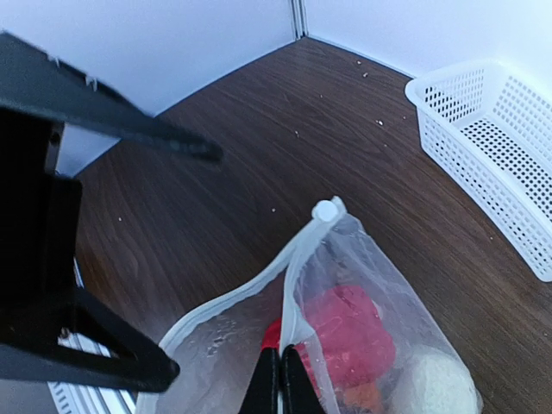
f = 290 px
Q: How far away from the viewer does pixel (172,170) sit?
A) 458 millimeters
B) 679 millimeters
A: A)
Q: Give me the range from the camera to pixel (460,98).
A) 203 millimeters
B) 104 millimeters
C) 397 millimeters
D) 774 millimeters
A: C)
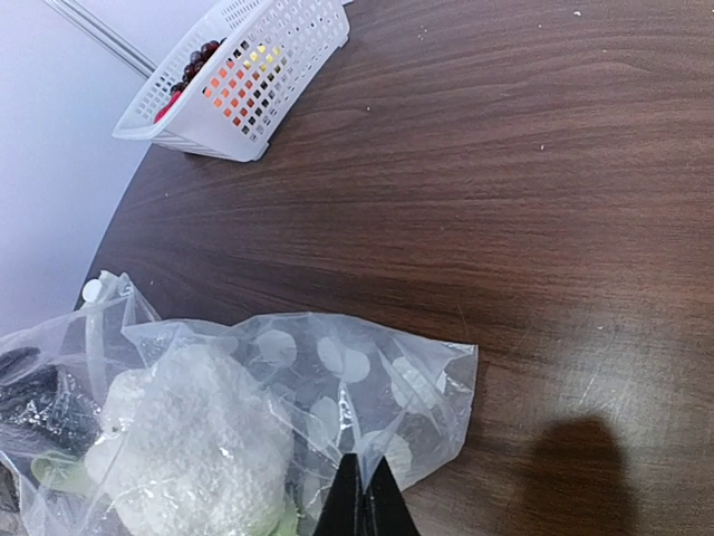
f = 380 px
Q: How far away from the viewer does pixel (393,251) sit?
A) 208 millimeters
B) 119 millimeters
C) 68 millimeters
A: A)
Q: Give me the range from the camera to pixel (391,308).
A) 126 millimeters
B) 194 millimeters
A: B)
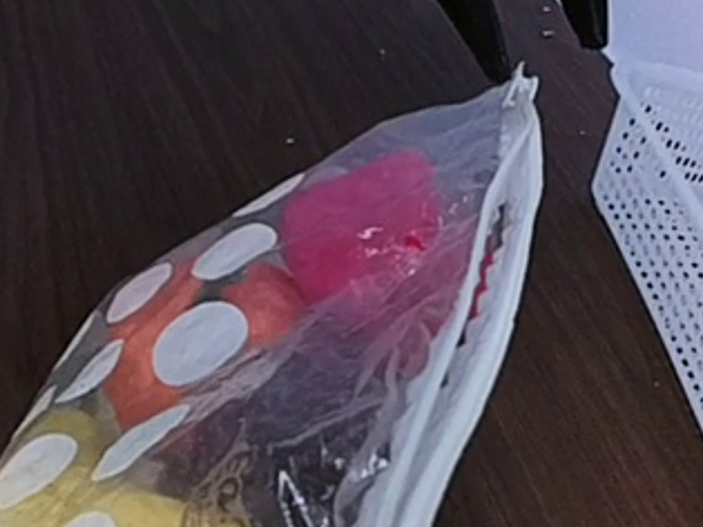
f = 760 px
Q: How far away from the viewer does pixel (101,445) sit?
A) 50 millimeters
B) 26 millimeters
C) 174 millimeters
D) 93 millimeters
A: C)
Q: Give me the range from the camera to pixel (117,83).
A) 845 millimeters
B) 260 millimeters
C) 469 millimeters
A: C)
